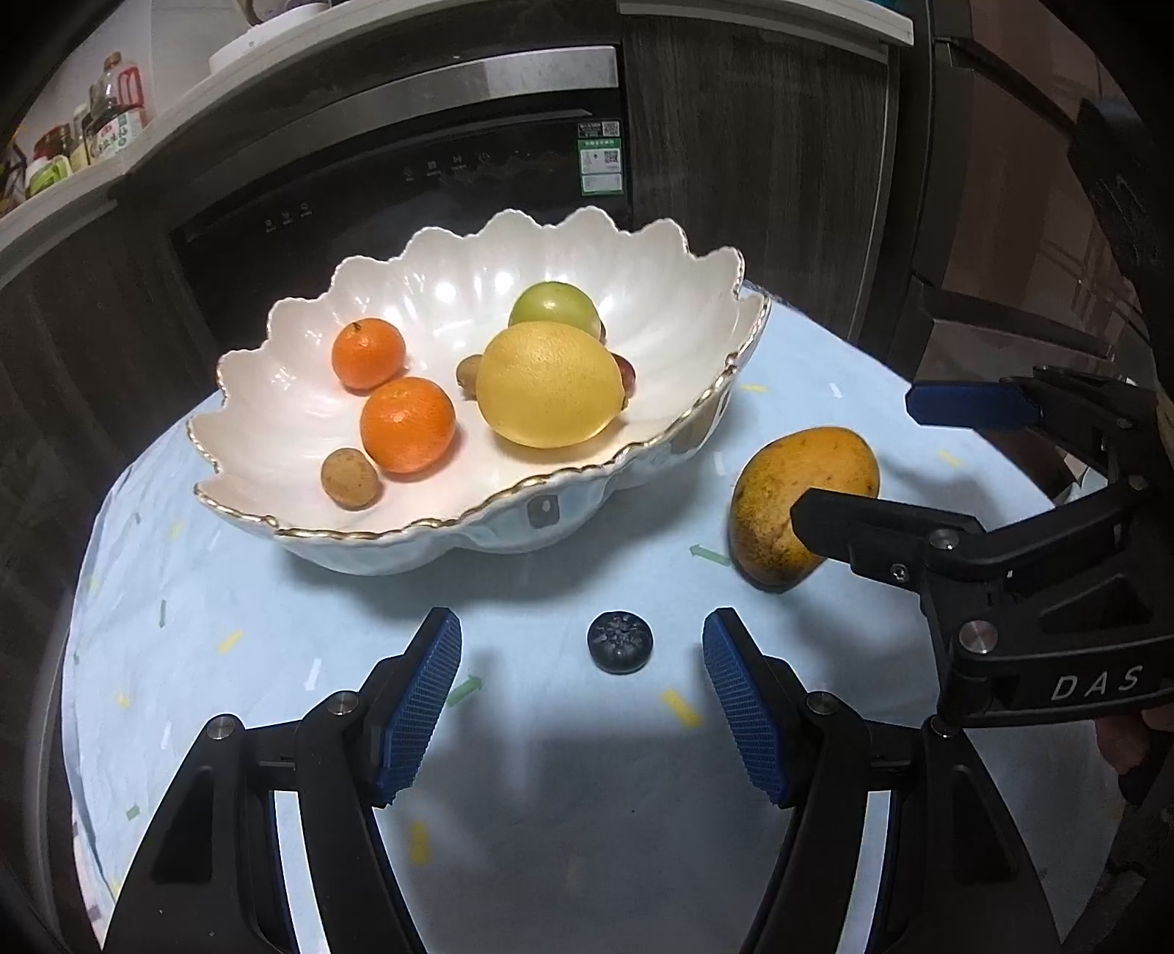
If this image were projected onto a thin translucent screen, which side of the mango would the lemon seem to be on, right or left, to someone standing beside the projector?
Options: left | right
left
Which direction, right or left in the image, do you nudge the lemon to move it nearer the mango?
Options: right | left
right
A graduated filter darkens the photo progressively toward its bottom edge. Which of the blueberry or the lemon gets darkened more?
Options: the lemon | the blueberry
the blueberry
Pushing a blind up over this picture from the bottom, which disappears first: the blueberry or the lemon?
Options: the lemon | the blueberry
the blueberry
